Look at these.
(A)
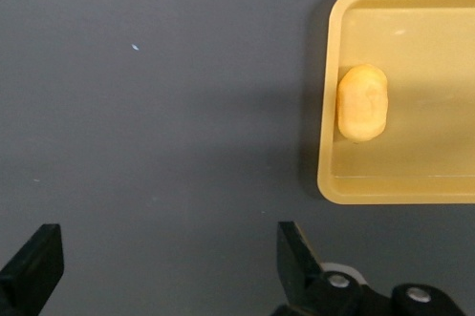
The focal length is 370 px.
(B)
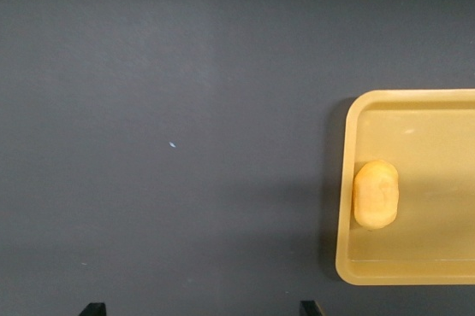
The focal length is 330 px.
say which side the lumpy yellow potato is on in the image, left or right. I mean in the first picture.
right
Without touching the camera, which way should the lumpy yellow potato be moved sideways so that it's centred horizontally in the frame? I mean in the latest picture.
left
